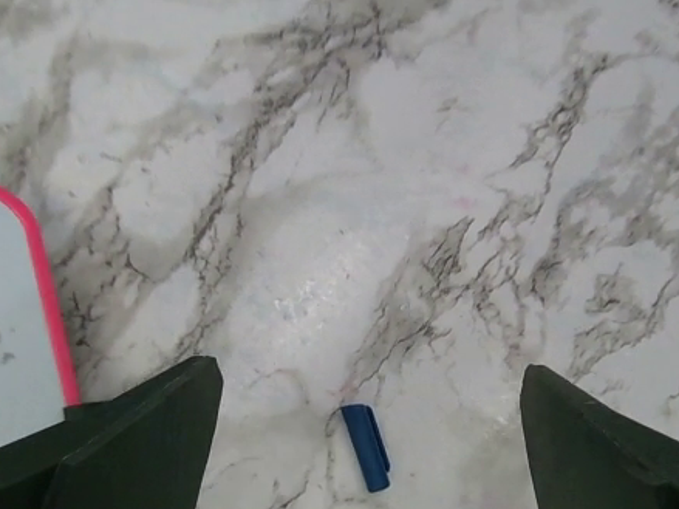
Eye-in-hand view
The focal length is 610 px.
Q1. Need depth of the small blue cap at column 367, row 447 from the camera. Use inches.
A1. It's roughly 10.9 in from the lens.

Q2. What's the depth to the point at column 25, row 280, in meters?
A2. Close to 0.258 m.

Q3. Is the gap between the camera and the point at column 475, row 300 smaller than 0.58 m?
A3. yes

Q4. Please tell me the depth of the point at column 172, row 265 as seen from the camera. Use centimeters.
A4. Somewhere near 30.2 cm.

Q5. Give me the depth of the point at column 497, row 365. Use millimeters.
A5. Depth: 301 mm.

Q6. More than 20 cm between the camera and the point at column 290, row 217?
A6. yes

